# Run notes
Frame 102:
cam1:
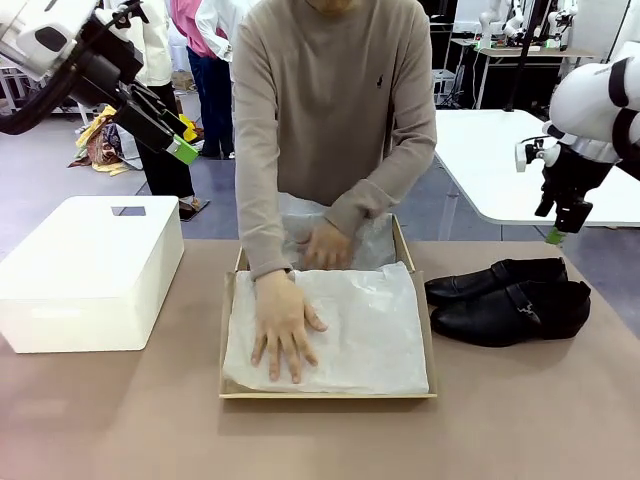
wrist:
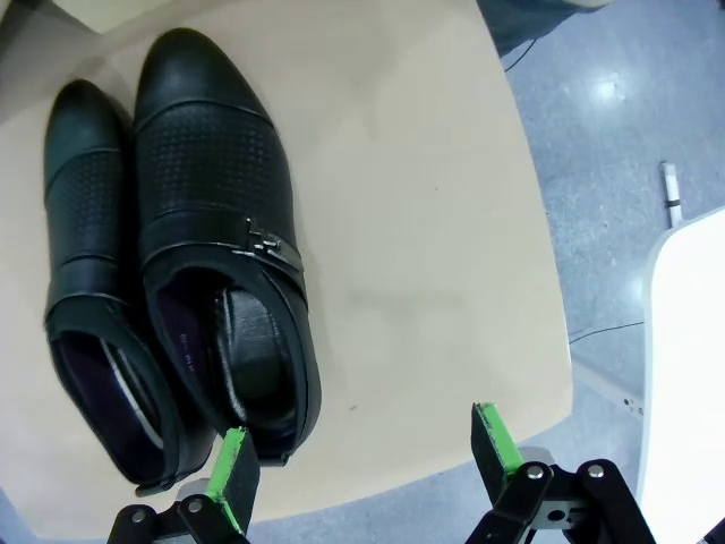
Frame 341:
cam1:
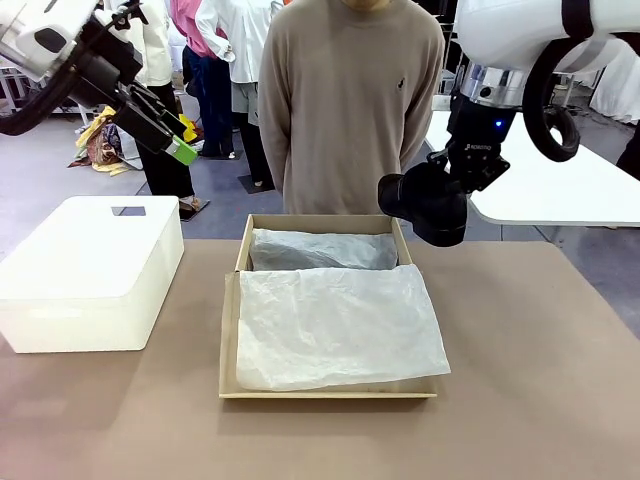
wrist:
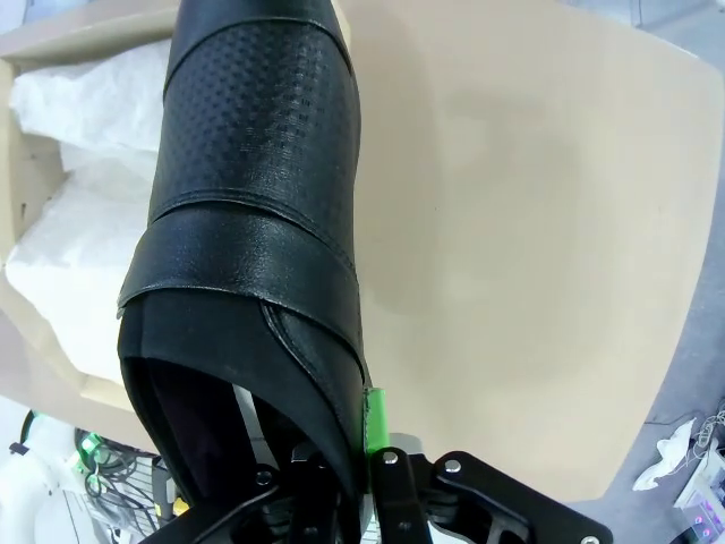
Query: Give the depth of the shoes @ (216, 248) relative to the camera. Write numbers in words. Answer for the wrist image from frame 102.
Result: Nineteen centimetres
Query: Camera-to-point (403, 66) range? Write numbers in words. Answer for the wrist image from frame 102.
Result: Twenty-four centimetres
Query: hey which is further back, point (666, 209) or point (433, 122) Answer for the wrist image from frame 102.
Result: Point (666, 209)
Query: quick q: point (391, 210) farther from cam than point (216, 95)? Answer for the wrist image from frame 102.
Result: Yes
